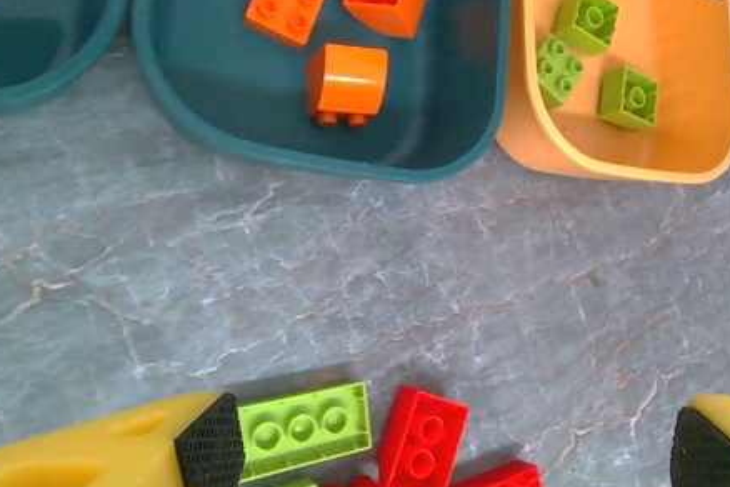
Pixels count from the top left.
Q: Hey, is the green bricks off to the left of your fingertips? (yes/no)
A: No.
Q: Horizontally speaking, would a leftward step take the gripper away from the orange tray at (699, 30)? (yes/no)
A: Yes.
Q: Would the gripper fingertips overshoot the orange tray at (699, 30) given a forward move of 59 cm? (yes/no)
A: Yes.
